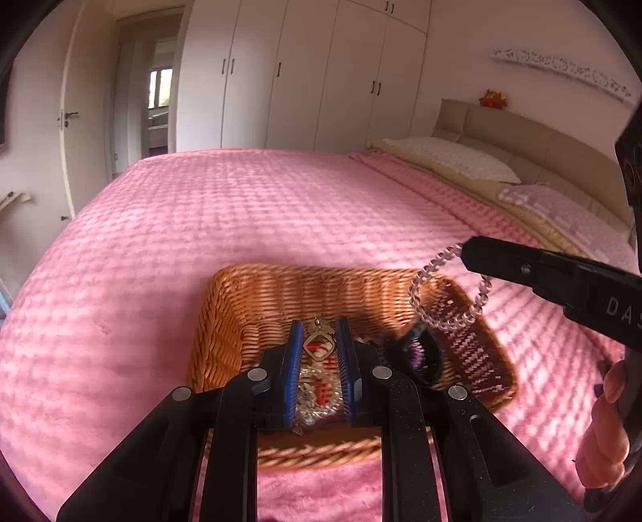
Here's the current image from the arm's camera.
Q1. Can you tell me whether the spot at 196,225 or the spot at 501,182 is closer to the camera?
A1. the spot at 196,225

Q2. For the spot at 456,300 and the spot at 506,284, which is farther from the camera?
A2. the spot at 506,284

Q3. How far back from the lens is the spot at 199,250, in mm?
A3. 350 millimetres

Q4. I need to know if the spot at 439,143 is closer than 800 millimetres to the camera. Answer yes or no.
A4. no

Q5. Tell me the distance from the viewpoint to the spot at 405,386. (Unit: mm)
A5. 70 millimetres

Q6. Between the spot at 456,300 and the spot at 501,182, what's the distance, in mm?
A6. 997 millimetres

